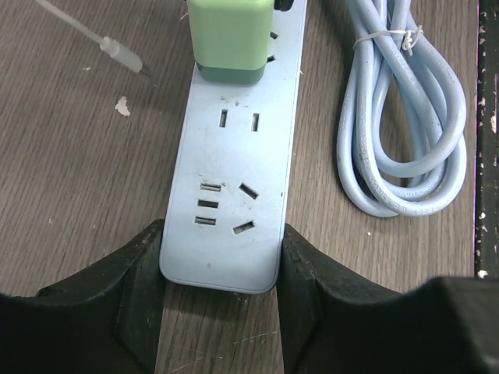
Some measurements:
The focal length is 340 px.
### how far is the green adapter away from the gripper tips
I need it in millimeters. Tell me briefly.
83 millimetres away.

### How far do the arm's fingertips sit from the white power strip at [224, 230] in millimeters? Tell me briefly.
About 27 millimetres from the white power strip.

